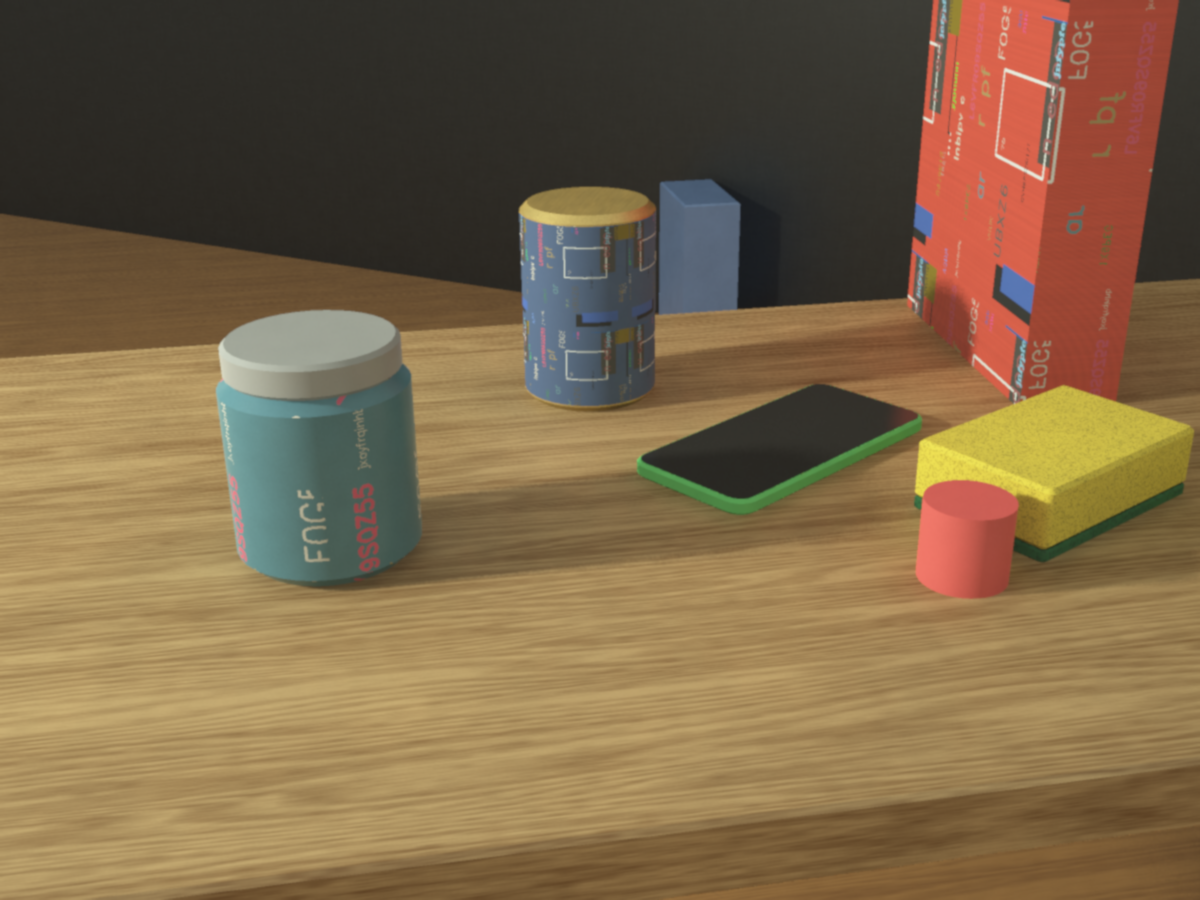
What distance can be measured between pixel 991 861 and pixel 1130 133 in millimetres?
1068

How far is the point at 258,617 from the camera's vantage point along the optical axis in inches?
21.37

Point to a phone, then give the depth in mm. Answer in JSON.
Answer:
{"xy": [777, 447], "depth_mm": 673}

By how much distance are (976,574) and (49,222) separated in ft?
14.03

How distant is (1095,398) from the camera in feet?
2.16

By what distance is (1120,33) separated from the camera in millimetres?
660

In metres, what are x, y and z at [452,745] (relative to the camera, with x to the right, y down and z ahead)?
(-0.051, 0.102, 0.463)

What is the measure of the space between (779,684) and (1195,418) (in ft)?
1.17

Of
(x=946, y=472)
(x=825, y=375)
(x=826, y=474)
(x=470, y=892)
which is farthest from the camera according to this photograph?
(x=825, y=375)

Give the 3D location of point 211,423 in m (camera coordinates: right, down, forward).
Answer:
(-0.212, -0.014, 0.731)

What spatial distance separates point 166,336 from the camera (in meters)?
3.25

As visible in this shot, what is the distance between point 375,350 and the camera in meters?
0.54

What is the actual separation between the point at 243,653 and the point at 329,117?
130.60 inches

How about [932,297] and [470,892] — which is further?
[932,297]

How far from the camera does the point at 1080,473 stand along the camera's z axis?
22.79 inches

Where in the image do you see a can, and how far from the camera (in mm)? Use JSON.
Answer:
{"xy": [588, 297], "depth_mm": 710}

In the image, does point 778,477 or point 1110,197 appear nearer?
point 778,477

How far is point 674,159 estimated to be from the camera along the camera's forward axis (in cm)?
319.8

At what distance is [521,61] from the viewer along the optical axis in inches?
129.73
